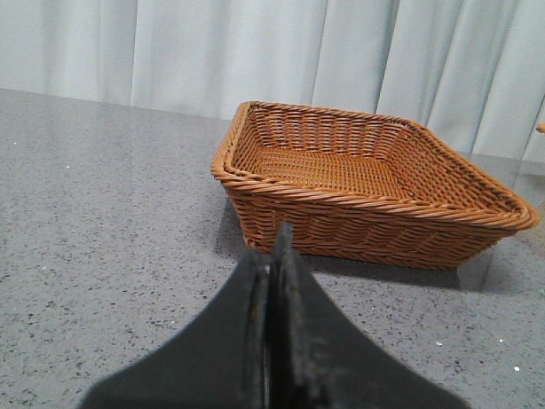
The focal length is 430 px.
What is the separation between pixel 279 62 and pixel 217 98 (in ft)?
0.412

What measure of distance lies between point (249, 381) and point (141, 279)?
0.242m

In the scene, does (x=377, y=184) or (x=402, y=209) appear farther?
(x=377, y=184)

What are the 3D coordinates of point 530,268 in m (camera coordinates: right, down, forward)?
(0.223, 0.055, 0.382)

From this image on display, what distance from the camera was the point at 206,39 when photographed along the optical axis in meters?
0.721

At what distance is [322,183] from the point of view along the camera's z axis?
48.2 cm

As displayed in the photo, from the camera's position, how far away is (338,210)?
297mm

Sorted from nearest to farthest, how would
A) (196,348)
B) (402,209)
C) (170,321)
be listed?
1. (196,348)
2. (170,321)
3. (402,209)

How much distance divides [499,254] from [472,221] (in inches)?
5.19

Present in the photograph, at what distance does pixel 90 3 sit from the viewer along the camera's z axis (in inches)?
27.41

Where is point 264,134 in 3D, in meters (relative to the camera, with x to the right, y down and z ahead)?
(-0.010, -0.096, 0.591)

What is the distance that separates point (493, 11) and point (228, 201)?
1.916 feet

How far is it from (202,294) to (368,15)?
59.1 centimetres

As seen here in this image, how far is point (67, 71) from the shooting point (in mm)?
744

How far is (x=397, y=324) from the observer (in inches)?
11.11

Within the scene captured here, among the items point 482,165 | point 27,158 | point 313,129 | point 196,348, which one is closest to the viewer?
point 196,348

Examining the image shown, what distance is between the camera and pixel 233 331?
0.077 metres

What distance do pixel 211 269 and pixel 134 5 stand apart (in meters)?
0.561

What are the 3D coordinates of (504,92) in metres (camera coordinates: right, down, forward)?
(0.401, -0.193, 0.747)

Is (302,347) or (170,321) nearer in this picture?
(302,347)

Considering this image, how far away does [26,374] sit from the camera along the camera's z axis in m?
0.208

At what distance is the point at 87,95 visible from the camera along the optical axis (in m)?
0.760

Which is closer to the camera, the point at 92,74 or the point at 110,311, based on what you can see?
the point at 110,311
